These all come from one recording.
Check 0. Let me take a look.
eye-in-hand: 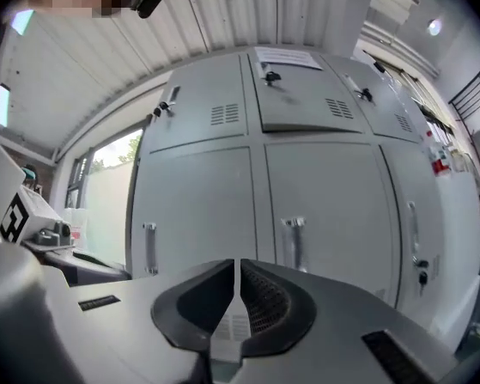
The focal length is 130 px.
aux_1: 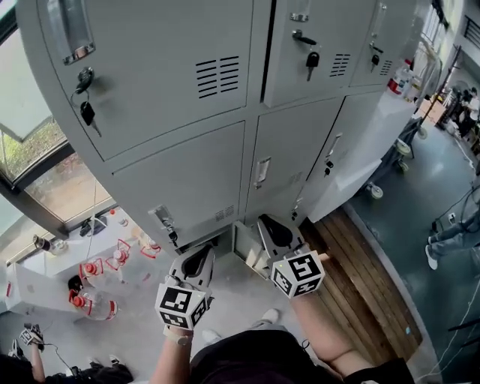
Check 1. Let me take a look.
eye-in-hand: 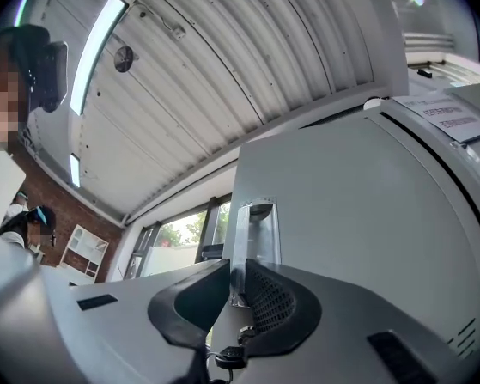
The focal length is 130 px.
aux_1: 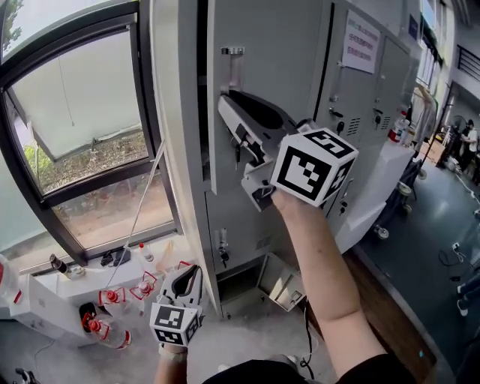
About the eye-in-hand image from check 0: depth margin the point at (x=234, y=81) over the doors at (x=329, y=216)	119mm
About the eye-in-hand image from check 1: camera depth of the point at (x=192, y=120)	1215mm
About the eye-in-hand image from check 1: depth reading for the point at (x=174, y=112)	1144mm
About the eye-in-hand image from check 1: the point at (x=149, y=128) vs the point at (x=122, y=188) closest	The point at (x=149, y=128)
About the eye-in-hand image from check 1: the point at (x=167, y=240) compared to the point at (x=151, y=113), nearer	The point at (x=151, y=113)
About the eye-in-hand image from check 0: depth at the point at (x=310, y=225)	202mm
